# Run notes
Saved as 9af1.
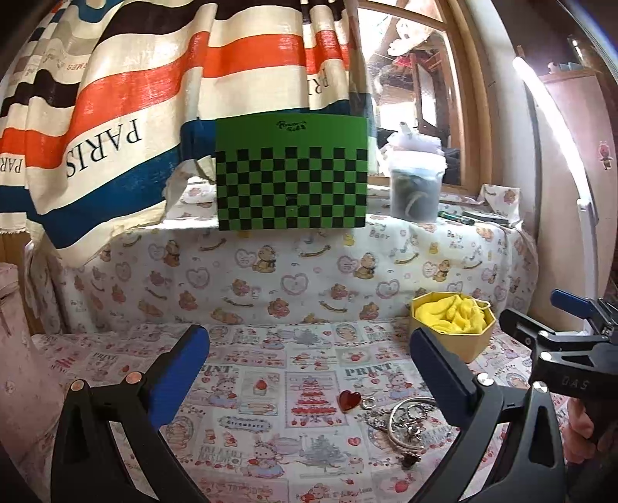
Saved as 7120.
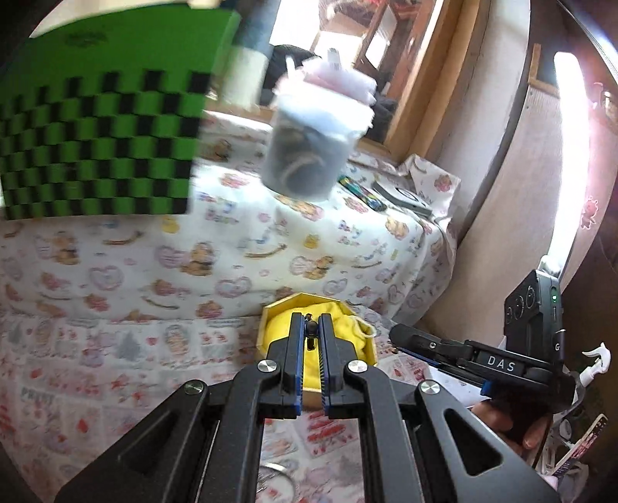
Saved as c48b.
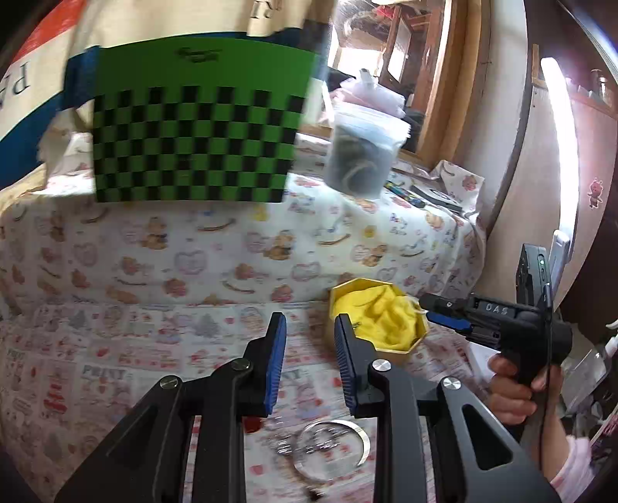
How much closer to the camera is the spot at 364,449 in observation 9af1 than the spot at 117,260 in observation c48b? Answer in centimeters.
5.4
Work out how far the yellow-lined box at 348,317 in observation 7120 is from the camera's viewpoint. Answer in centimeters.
25.4
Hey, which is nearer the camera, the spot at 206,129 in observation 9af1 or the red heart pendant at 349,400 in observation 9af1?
red heart pendant at 349,400 in observation 9af1
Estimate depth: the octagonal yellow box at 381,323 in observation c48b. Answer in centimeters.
26.6
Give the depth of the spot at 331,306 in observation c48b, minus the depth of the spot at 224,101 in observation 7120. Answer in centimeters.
11.3
